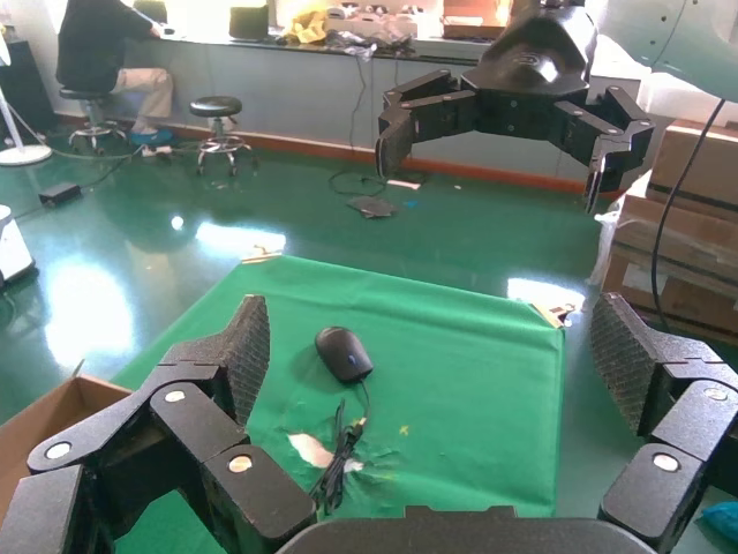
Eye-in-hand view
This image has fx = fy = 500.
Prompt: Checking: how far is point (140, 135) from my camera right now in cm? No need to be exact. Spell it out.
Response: Three hundred ninety-five centimetres

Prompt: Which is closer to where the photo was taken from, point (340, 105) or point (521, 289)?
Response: Point (521, 289)

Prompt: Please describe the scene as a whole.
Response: A green cloth bearing a black wired mouse is framed by the dark jaws of a gripper in the foreground, while a second black gripper hangs at the upper right. Cardboard boxes stand at the right, and part of another open box is visible at the lower left. In the background, a person in dark clothing sits on a stool near a cluttered ledge, with an empty stool nearby on the shiny green floor.

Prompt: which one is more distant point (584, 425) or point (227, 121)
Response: Point (227, 121)

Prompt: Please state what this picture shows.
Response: The picture shows a black computer mouse with a bundled cable on a green cloth, viewed between the black jaws of a gripper, with another robotic gripper visible above.

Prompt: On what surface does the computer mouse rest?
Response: The computer mouse rests on a green cloth-like covering.

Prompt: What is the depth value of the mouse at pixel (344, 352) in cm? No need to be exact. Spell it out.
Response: Seventy centimetres

